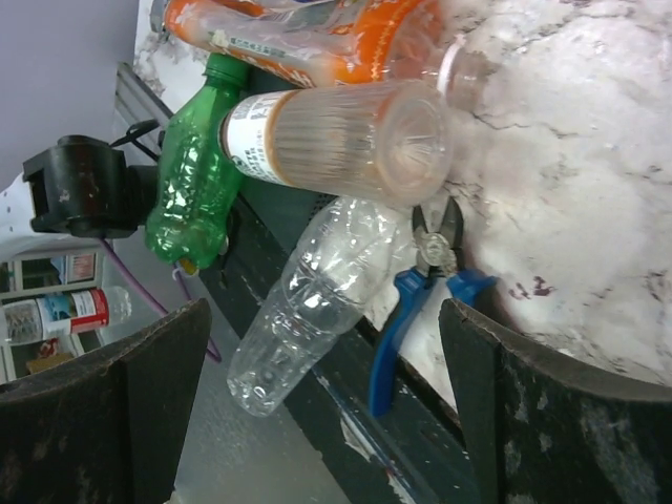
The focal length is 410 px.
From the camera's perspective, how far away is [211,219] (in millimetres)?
321

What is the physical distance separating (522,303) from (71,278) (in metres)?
2.59

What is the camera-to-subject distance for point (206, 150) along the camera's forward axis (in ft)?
0.98

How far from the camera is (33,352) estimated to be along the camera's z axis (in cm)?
204.8

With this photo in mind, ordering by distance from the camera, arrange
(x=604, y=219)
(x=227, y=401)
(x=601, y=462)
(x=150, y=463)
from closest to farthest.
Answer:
1. (x=601, y=462)
2. (x=150, y=463)
3. (x=604, y=219)
4. (x=227, y=401)

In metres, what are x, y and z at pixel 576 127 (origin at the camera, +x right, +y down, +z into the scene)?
(0.104, -0.056, 0.178)

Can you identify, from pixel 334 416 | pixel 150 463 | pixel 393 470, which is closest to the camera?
pixel 150 463

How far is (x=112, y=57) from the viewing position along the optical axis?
586 millimetres

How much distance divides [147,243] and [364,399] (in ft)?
0.68

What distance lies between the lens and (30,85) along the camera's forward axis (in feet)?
1.80

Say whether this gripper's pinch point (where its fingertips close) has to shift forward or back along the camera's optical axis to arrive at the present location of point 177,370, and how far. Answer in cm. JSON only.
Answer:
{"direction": "back", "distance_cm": 3.0}

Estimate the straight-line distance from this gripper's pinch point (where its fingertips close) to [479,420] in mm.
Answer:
64

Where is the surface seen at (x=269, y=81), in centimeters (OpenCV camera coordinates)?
(-5.1, -12.6, 29.7)

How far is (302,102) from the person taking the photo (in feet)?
0.64

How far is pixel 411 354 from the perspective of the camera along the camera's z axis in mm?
260

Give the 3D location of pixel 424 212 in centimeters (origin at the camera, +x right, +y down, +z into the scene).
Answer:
(4.6, -2.3, 22.2)

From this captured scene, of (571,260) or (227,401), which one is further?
(227,401)

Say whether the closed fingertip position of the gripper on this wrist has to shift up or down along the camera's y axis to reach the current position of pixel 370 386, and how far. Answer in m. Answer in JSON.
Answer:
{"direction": "down", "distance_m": 0.065}

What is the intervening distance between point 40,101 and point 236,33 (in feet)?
1.64

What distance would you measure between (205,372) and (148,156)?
26.9 cm

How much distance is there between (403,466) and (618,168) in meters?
0.22

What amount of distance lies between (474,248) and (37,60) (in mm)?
621

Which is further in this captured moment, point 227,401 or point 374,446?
point 227,401

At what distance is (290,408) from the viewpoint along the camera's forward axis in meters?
0.37

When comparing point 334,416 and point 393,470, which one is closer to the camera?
point 393,470

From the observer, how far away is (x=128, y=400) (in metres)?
0.09

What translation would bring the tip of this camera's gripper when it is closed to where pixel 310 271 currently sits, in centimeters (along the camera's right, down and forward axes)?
(-1.1, -1.0, 9.3)
